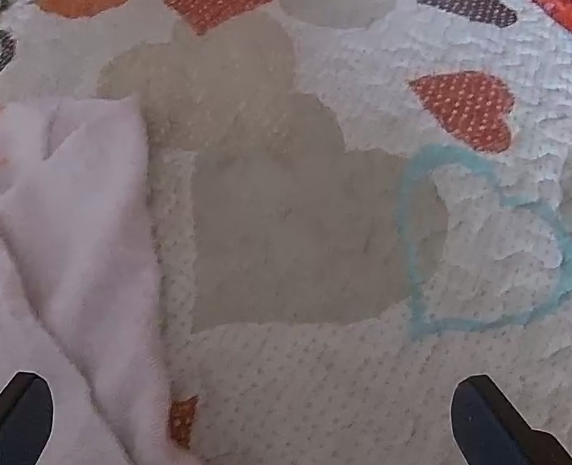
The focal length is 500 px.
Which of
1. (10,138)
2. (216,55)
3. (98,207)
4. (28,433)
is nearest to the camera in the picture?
(28,433)

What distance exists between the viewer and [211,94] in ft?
0.831

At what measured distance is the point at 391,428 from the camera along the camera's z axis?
15.9 cm

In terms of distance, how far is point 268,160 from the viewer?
0.229 meters

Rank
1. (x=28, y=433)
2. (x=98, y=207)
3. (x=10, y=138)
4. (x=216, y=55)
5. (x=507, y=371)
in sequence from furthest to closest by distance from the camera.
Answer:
(x=216, y=55) > (x=10, y=138) > (x=98, y=207) > (x=507, y=371) > (x=28, y=433)

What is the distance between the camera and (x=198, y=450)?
0.157 m

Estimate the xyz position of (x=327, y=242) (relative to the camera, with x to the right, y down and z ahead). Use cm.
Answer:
(1.7, 0.4, 20.4)

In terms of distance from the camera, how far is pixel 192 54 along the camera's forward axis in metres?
0.273

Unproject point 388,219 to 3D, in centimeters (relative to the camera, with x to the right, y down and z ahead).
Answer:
(4.4, -0.5, 20.9)

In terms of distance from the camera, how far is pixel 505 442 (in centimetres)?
8.1

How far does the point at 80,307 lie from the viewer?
0.168 metres

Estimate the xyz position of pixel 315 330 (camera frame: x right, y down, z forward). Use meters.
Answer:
(0.011, 0.037, 0.182)

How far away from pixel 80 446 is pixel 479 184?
19.7cm

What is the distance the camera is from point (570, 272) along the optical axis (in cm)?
18.8

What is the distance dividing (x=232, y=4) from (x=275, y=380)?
24.3 cm

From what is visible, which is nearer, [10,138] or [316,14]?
[10,138]

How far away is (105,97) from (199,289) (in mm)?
134

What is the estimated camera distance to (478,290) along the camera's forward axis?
0.188 metres

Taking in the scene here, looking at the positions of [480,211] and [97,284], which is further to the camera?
[480,211]

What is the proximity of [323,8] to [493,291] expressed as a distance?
0.205m

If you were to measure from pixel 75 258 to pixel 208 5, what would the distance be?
20.5 centimetres

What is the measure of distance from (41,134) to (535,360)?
0.247m

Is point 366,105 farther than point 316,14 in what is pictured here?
No
